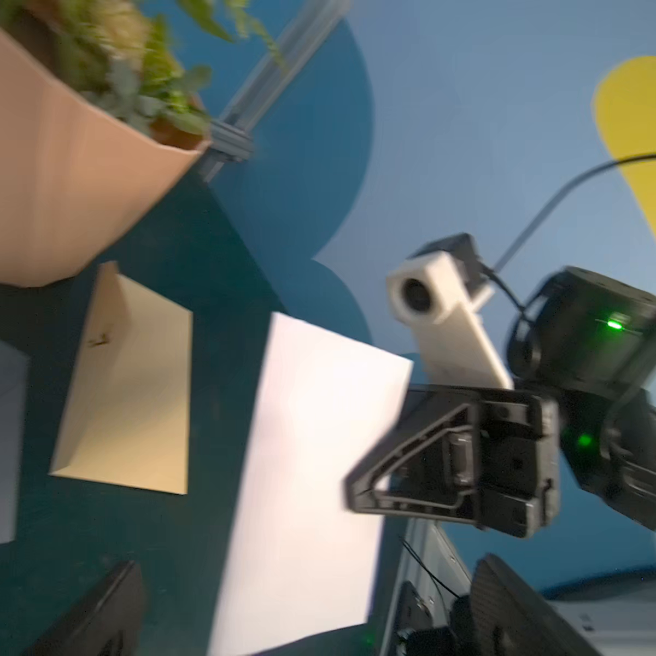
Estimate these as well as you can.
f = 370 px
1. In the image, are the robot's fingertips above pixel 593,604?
Yes.
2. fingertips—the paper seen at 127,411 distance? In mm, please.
It's 262 mm.
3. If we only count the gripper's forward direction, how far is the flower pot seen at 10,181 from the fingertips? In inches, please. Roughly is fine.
I'd say 7 in.
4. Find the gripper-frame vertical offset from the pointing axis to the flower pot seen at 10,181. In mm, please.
The gripper should go 74 mm up.
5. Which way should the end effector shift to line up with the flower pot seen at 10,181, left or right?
Should be left.
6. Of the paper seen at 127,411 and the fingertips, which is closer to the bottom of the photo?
The fingertips are closer to the bottom edge than the paper seen at 127,411.
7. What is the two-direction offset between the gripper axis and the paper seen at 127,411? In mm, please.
Move 152 mm left and 93 mm down.
